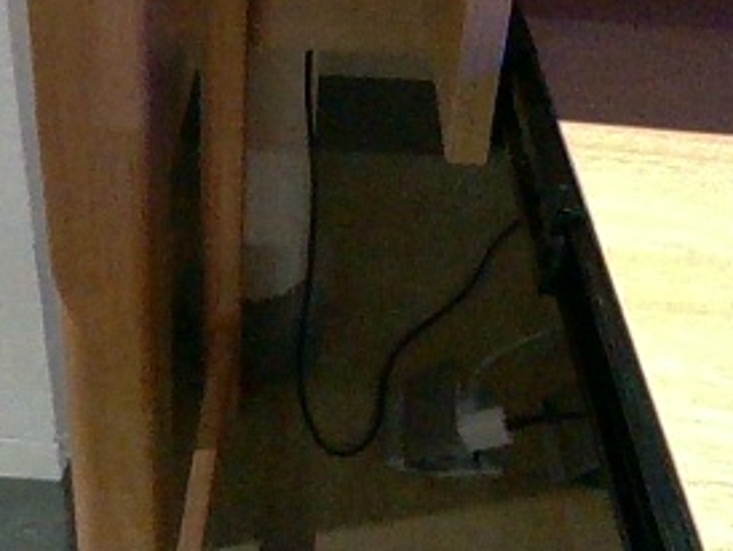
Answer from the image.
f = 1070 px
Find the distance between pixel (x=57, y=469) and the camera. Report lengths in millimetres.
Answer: 890
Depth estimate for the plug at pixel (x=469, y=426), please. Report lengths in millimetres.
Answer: 1143
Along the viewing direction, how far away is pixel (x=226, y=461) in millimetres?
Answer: 1083
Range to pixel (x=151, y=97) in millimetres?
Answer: 342
